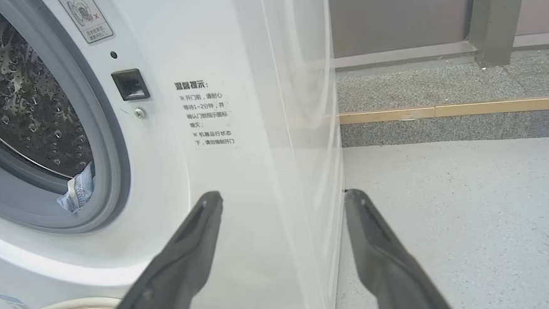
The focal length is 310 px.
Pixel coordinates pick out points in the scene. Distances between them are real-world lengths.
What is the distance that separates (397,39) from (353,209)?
1105mm

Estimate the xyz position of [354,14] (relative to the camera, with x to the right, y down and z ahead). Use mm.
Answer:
(268, -470, 1021)

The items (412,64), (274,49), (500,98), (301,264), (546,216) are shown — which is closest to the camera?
(274,49)

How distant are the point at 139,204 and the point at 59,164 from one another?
21.9cm

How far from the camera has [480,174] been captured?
73.5 cm

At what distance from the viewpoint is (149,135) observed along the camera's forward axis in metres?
0.257

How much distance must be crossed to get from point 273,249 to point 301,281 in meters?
0.052

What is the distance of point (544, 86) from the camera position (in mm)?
778

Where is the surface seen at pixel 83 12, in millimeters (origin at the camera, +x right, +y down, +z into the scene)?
(-126, -94, 205)

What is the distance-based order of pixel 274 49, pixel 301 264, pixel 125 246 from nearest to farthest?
pixel 274 49 → pixel 301 264 → pixel 125 246

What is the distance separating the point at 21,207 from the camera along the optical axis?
15.23 inches

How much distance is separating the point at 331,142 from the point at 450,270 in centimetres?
32.7

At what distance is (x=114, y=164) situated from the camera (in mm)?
286

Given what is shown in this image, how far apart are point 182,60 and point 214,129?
0.162ft

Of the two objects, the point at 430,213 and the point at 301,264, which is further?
the point at 430,213

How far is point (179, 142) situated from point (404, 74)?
3.151ft

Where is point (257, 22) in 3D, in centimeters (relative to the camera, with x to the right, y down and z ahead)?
(-1.1, -8.3, 19.5)

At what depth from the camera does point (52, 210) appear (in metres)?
0.385

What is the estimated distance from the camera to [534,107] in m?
0.750

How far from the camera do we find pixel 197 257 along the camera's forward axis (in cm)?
8.2

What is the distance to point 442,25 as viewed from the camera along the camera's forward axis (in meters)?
0.991

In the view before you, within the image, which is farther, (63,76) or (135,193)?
(135,193)

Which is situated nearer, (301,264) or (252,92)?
(252,92)
